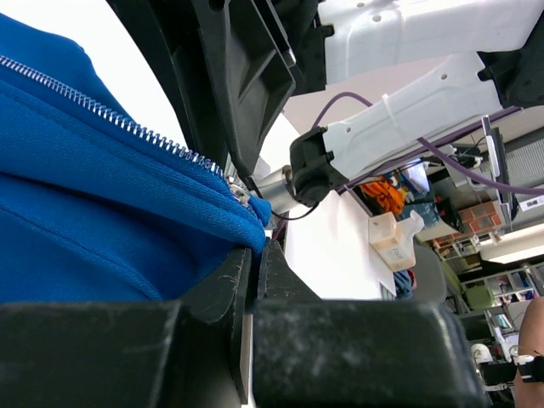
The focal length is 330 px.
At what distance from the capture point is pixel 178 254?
15.6 cm

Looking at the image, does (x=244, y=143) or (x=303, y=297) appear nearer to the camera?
(x=303, y=297)

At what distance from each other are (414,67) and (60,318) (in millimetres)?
731

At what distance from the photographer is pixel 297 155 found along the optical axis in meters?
0.46

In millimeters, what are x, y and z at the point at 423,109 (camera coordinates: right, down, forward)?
(166, -107, 371)

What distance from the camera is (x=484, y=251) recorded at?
4.59m

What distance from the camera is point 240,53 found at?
0.581 feet

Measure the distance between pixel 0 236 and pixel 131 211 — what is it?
5.7cm

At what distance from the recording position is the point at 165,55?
169 mm

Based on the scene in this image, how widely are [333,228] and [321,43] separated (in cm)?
52.2

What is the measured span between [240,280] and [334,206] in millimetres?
729

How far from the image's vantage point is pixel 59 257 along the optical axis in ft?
0.50

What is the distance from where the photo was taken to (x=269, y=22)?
0.641ft

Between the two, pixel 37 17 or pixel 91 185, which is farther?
pixel 37 17

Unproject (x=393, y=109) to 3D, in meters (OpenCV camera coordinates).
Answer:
(0.138, -0.111, 0.385)

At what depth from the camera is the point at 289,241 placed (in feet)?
1.93

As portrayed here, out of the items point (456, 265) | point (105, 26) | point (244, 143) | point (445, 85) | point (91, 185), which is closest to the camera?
point (91, 185)
